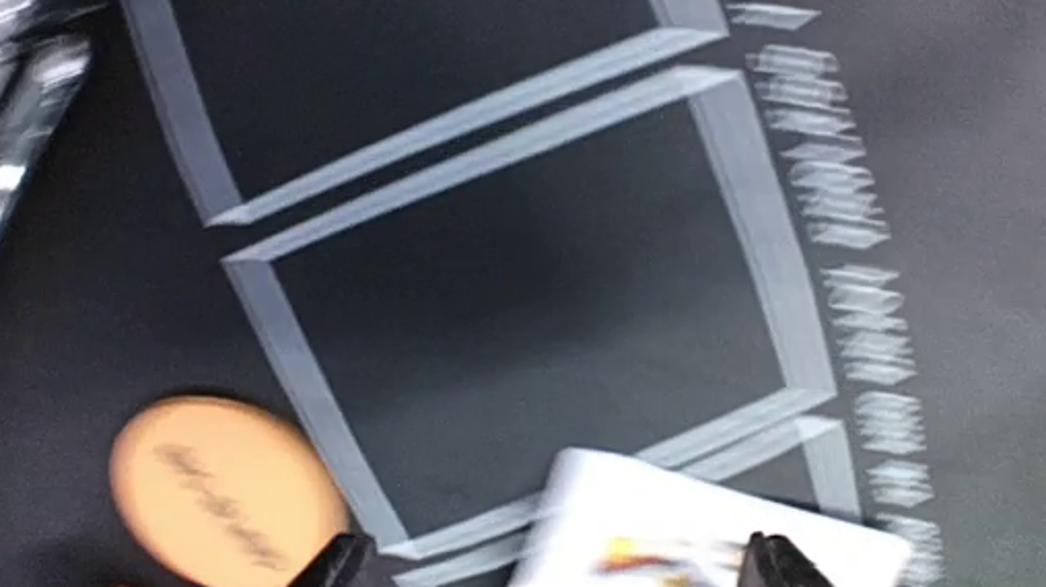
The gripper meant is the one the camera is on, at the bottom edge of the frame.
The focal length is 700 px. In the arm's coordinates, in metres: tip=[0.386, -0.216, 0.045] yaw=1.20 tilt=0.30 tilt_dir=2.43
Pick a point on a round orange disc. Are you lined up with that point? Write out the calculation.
Round orange disc: pixel (225, 491)
Spot straight below the gripper: (539, 442)
Offset right in the image ≈ -0.066 m
Offset up in the image ≈ -0.012 m
Image right, in the arm's axes = (cos(yaw), sin(yaw)) = (cos(1.20), sin(1.20)) = (0.362, 0.932)
Image up, in the arm's axes = (-sin(yaw), cos(yaw)) = (-0.932, 0.362)
Move = offset right × image right + offset up × image up = -0.066 × (0.362, 0.932) + (-0.012) × (-0.932, 0.362) = (-0.013, -0.066) m
Goal = tip + move = (0.386, -0.216) + (-0.013, -0.066) = (0.373, -0.282) m
Distance to move = √((-0.013)² + (-0.066)²) = 0.067 m
Lined up (within 0.02 m)? 0.067 ≥ 0.02, so no
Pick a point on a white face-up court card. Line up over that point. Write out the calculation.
White face-up court card: pixel (672, 577)
Spot straight below the gripper: (539, 442)
Offset right in the image ≈ 0.030 m
Offset up in the image ≈ -0.038 m
Image right, in the arm's axes = (cos(yaw), sin(yaw)) = (cos(1.20), sin(1.20)) = (0.362, 0.932)
Image up, in the arm's axes = (-sin(yaw), cos(yaw)) = (-0.932, 0.362)
Move = offset right × image right + offset up × image up = 0.030 × (0.362, 0.932) + (-0.038) × (-0.932, 0.362) = (0.046, 0.014) m
Goal = tip + move = (0.386, -0.216) + (0.046, 0.014) = (0.432, -0.202) m
Distance to move = √(0.046² + 0.014²) = 0.048 m
Lined up already (within 0.02 m)? 0.048 ≥ 0.02, so no
